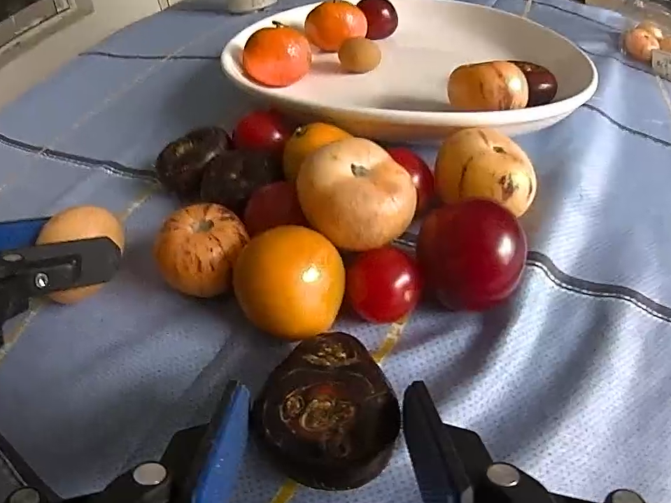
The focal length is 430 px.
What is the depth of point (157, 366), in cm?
15.4
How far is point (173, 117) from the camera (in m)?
0.28
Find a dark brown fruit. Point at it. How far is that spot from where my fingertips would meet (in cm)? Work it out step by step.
Where the fingertips would meet: pixel (328, 405), depth ≈ 12.9 cm
Dark brown fruit: pixel (327, 414), depth ≈ 11.5 cm
Ahead = object depth - fingertip depth = 11.5 - 12.9 = -1.4 cm
Right of the fingertips ≈ 0.0 cm
Down from the fingertips ≈ -0.2 cm
Distance = sqrt(ahead^2 + right^2 + down^2) = sqrt((-1.4)^2 + 0.0^2 + (-0.2)^2) = 1.4 cm
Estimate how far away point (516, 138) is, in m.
0.22
